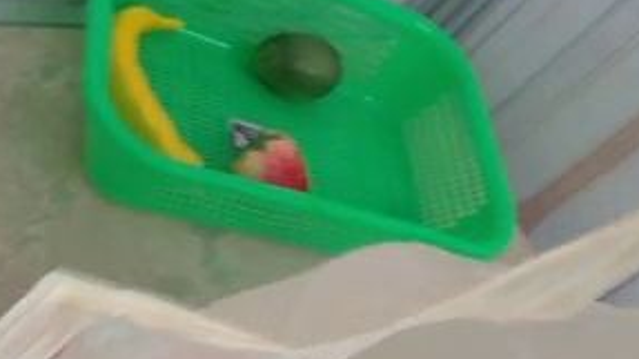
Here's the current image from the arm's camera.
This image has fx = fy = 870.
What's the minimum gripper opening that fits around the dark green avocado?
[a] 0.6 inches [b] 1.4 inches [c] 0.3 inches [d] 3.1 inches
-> d
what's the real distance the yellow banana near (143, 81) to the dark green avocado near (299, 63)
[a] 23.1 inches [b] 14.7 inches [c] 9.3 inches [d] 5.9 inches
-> d
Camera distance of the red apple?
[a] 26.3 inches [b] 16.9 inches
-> a
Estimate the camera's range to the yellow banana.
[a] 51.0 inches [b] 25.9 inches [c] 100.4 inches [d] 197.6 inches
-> b
